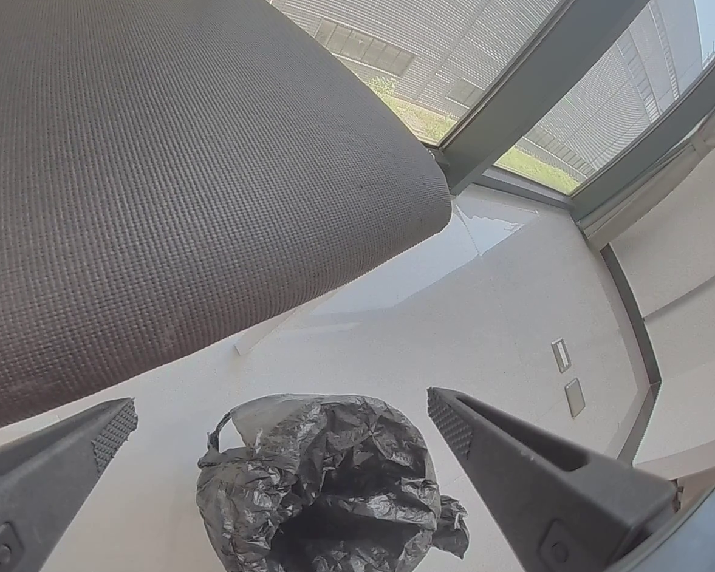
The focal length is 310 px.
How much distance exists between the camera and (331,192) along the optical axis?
0.130 meters

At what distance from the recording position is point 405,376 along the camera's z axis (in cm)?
70.1

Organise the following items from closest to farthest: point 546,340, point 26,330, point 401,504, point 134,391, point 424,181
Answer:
point 26,330 < point 424,181 < point 401,504 < point 134,391 < point 546,340

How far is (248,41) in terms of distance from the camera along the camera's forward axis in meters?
0.156

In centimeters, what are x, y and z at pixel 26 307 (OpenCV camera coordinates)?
(-8.5, 0.9, 5.4)

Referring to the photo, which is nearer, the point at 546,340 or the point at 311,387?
the point at 311,387

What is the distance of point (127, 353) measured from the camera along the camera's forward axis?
0.074 meters

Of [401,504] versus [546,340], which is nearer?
[401,504]

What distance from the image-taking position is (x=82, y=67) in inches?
3.30

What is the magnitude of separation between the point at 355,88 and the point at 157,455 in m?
0.520

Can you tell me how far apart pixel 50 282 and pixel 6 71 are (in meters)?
0.116

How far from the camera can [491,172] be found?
1.318 metres

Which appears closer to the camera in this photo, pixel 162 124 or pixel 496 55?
pixel 162 124

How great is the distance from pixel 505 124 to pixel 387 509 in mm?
1051

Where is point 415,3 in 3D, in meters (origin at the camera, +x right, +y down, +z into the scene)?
(0.183, -0.650, 0.585)

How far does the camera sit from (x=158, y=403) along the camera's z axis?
406 millimetres

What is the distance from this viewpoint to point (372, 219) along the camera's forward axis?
14.2 cm

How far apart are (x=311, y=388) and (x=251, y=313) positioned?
0.504 meters

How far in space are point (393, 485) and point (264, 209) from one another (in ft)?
1.184

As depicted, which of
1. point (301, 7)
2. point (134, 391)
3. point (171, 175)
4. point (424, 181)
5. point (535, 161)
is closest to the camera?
point (171, 175)

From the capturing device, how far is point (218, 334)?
9.7 centimetres

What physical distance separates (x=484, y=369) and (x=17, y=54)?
3.275 feet

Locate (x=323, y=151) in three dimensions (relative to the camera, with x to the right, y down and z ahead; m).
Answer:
(-0.014, -0.062, 0.139)
